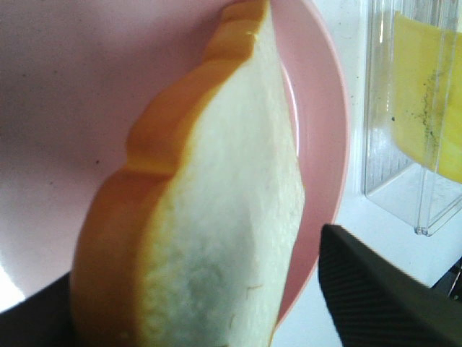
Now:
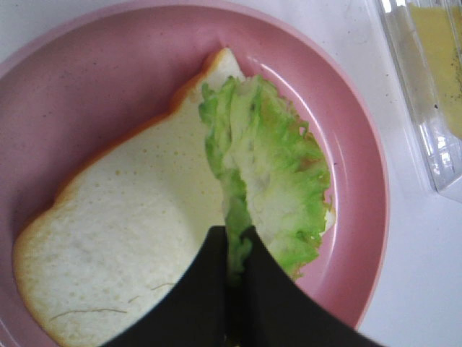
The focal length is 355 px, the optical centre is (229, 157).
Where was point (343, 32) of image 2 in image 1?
[336, 22]
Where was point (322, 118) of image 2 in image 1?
[300, 108]
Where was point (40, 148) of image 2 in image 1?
out of view
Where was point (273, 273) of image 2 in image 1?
on the gripper
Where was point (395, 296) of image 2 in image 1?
[308, 285]
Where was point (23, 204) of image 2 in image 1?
out of view
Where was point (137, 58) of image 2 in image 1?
out of view
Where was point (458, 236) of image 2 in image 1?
[367, 235]
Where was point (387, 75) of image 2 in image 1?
[357, 77]
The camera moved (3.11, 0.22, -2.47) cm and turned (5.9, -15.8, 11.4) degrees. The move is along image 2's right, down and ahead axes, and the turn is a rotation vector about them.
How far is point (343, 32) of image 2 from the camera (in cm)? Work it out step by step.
Same point in image 1: (336, 22)
Lens distortion: small
Without the rotation = (336, 22) rotated by (-5.9, 15.8, -11.4) degrees = (419, 19)
Shift in x = 419 - 343 = 76 px
Pixels from centre = 419 - 229 = 190 px
Depth = (focal length · move right - pixels from centre · move ahead) / shift = (355 · 3.11 - 190 · (-2.47)) / 76 = (1104.05 - (-469.3)) / 76 = 1573.35 / 76 = 20.7 cm
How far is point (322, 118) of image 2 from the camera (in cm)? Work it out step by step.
Same point in image 1: (300, 108)
Lens distortion: small
Without the rotation = (300, 108) rotated by (-5.9, 15.8, -11.4) degrees = (400, 117)
Shift in x = 400 - 322 = 78 px
Pixels from centre = 400 - 229 = 171 px
Depth = (focal length · move right - pixels from centre · move ahead) / shift = (355 · 3.11 - 171 · (-2.47)) / 78 = (1104.05 - (-422.37)) / 78 = 1526.42 / 78 = 19.6 cm
